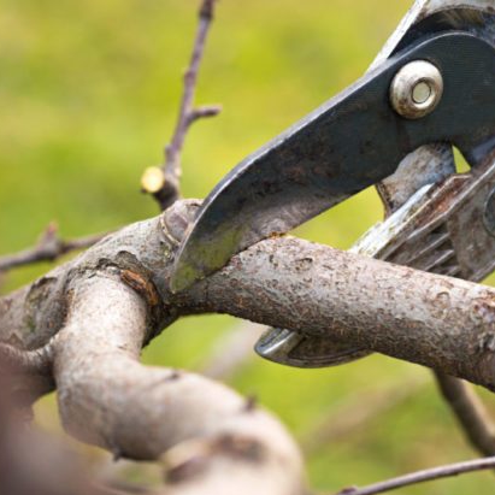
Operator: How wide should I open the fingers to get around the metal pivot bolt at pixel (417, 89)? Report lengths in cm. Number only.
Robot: 1.5
